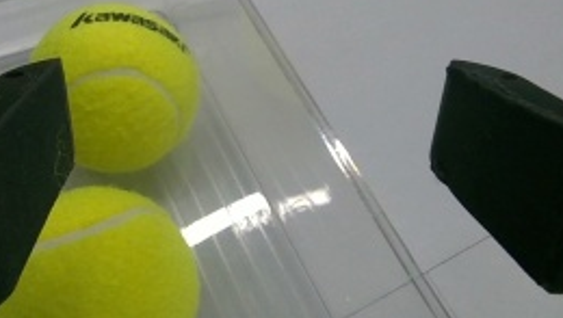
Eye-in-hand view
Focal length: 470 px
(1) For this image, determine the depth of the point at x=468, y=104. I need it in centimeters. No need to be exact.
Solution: The depth is 10 cm.
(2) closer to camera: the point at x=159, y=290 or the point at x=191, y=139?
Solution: Pretty sure it's the point at x=159, y=290.
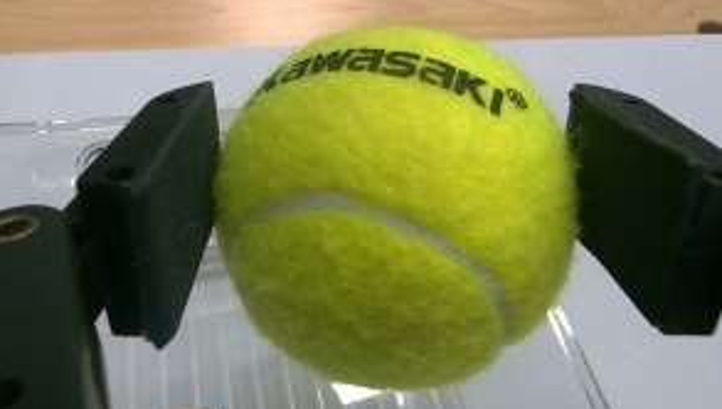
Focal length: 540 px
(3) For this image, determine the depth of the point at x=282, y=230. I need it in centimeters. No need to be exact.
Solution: The depth is 7 cm.
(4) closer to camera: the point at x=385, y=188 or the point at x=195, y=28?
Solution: Pretty sure it's the point at x=385, y=188.
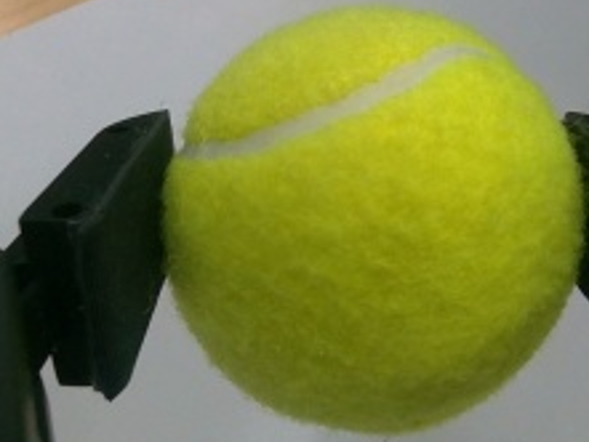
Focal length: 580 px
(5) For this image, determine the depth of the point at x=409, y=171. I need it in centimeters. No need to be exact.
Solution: The depth is 6 cm.
